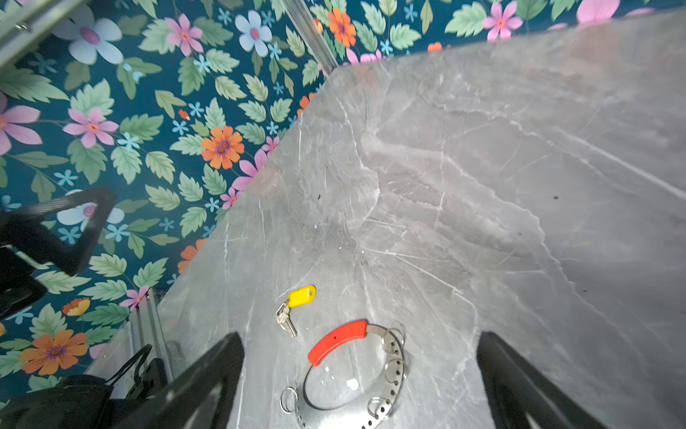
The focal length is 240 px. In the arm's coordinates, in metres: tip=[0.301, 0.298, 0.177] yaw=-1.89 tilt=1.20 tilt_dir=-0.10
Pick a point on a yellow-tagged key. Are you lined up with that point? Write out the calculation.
Yellow-tagged key: pixel (303, 295)
Going straight down, the gripper lands at: (453, 381)
Error right in the picture ≈ -0.175 m
Error up in the picture ≈ 0.100 m
Picture right, in the arm's axes = (cos(yaw), sin(yaw)) = (cos(-1.89), sin(-1.89)) = (-0.314, -0.949)
Picture up, in the arm's axes = (-sin(yaw), cos(yaw)) = (0.949, -0.314)
Move = error right · picture right + error up · picture up = -0.175 · (-0.314, -0.949) + 0.100 · (0.949, -0.314) = (0.150, 0.135) m
Target = tip + move = (0.301, 0.298) + (0.150, 0.135) = (0.451, 0.433) m
Length of the move = √(0.150² + 0.135²) = 0.202 m
Lined up (within 0.02 m)? 0.202 ≥ 0.02, so no
